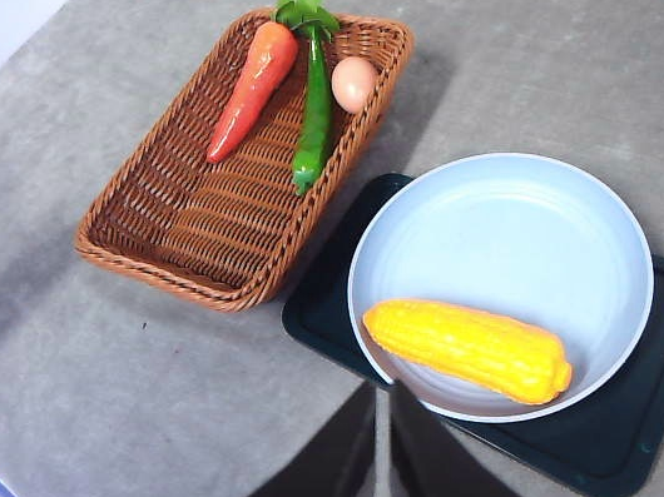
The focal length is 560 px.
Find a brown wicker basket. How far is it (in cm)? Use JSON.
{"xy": [214, 234], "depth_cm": 48.2}
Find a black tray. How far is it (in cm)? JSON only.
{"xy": [596, 445], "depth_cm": 33.3}
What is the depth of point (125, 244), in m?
0.480
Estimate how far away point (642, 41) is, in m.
0.490
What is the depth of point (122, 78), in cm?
65.8
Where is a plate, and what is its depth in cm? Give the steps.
Pixel: (513, 234)
Endpoints: (379, 209), (623, 362)
Size in pixels = √((623 - 379)² + (362 - 209)²) = 288 px
True size ≈ 19.7 cm
Distance = focal length · true size / size in pixels = 560 · 19.7 / 288 = 38.3 cm
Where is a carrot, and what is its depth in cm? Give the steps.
Pixel: (273, 49)
Endpoints: (229, 152), (284, 25)
Size in pixels = √((284 - 229)² + (152 - 25)²) = 138 px
True size ≈ 12.3 cm
Distance = focal length · true size / size in pixels = 560 · 12.3 / 138 = 49.9 cm
